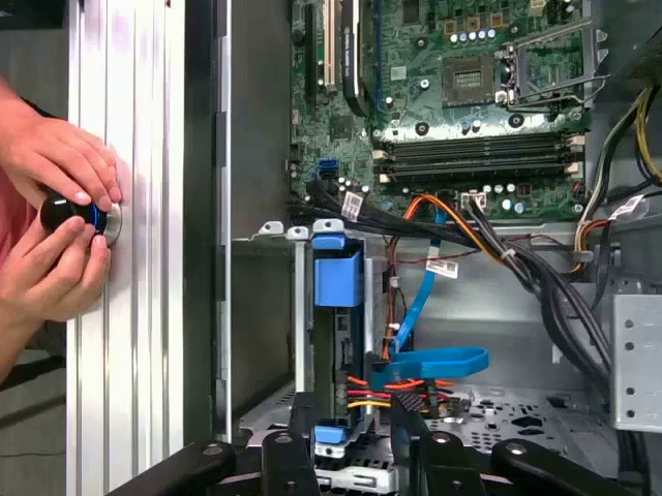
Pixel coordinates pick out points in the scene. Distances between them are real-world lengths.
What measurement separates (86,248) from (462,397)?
1.324ft

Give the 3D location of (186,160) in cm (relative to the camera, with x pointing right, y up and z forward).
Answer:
(-7.5, 4.9, 21.7)

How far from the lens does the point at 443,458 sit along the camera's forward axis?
10.0cm

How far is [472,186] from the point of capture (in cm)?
33.8

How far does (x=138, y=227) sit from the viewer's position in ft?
1.318

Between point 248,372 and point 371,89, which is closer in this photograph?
point 248,372

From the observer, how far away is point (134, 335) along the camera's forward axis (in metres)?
0.427

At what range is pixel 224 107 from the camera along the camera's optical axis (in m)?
0.226

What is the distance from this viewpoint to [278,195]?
356mm

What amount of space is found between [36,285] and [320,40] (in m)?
0.379

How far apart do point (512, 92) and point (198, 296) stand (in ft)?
0.943

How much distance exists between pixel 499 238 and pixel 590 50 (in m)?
0.161

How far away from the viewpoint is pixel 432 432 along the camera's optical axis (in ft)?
0.383

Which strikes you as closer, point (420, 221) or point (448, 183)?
point (420, 221)

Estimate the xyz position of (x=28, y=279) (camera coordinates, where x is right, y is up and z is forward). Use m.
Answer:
(-0.308, -0.028, 0.416)

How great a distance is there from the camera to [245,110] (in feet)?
0.945

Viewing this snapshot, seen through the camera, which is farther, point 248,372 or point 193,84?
point 248,372

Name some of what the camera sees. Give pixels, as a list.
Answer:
- blue ribbon cable [434,362]
